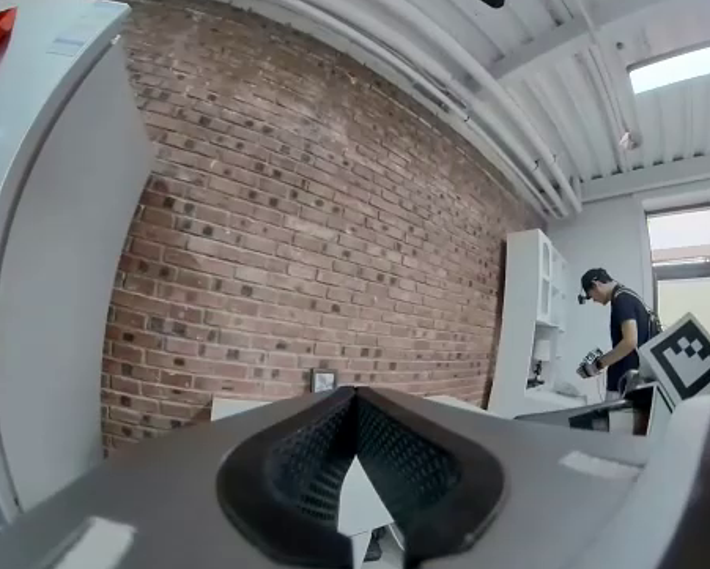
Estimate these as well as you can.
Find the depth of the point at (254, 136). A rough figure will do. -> 80 centimeters
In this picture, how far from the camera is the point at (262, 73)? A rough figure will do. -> 79 centimeters
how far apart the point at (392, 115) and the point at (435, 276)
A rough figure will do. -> 94 centimeters
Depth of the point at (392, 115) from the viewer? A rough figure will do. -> 115 centimeters
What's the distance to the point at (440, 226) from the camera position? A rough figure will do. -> 130 centimeters
